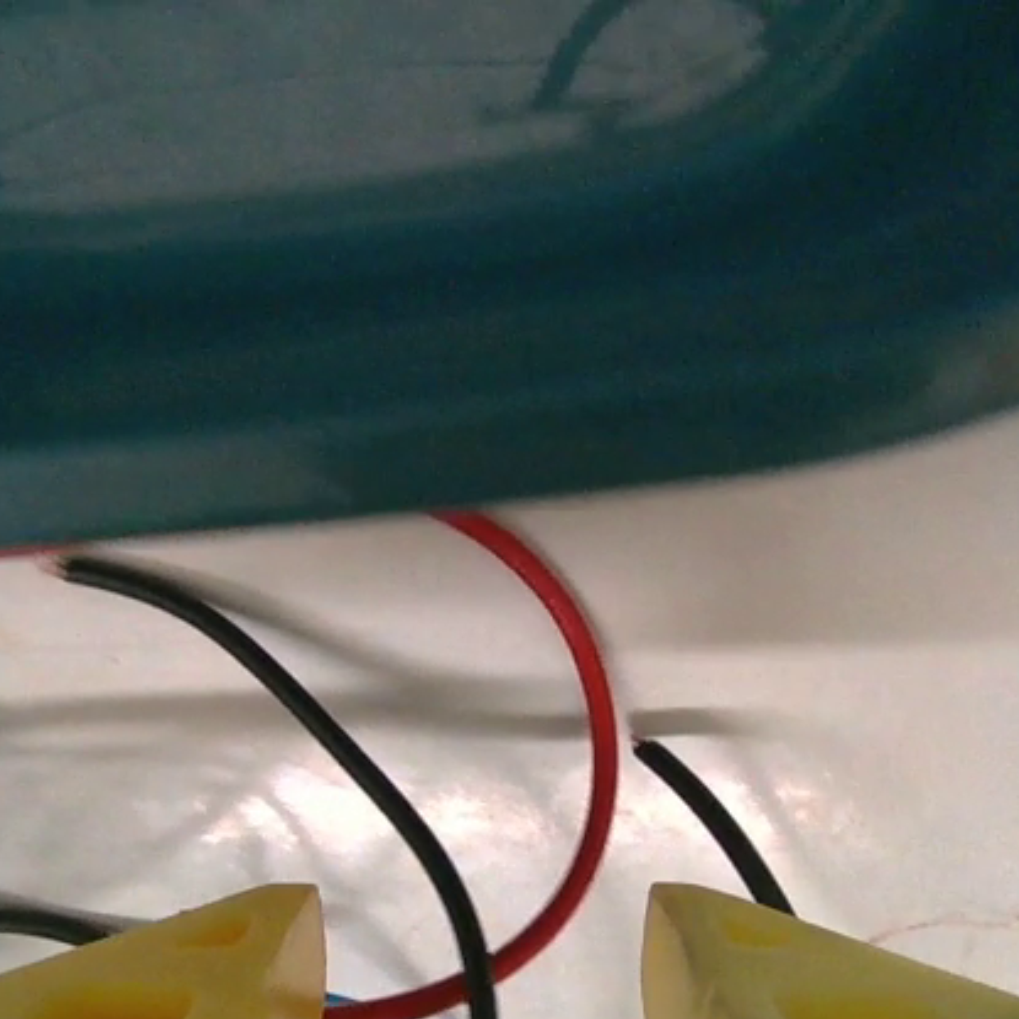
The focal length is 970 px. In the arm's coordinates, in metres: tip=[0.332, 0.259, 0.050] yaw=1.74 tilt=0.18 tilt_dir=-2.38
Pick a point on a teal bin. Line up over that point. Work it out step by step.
Teal bin: at (52, 268)
Spot straight below the gripper: (511, 763)
Offset right in the image ≈ -0.053 m
Offset up in the image ≈ 0.062 m
Image right, in the arm's axes = (cos(yaw), sin(yaw)) = (cos(1.74), sin(1.74)) = (-0.168, 0.986)
Image up, in the arm's axes = (-sin(yaw), cos(yaw)) = (-0.986, -0.168)
Move = offset right * image right + offset up * image up = -0.053 * (-0.168, 0.986) + 0.062 * (-0.986, -0.168) = (-0.052, -0.063) m
Goal = tip + move = (0.332, 0.259) + (-0.052, -0.063) = (0.280, 0.196) m
Distance to move = sqrt((-0.052)^2 + (-0.063)^2) = 0.082 m
Lined up before the move (within 0.02 m)? 0.082 >= 0.02, so no
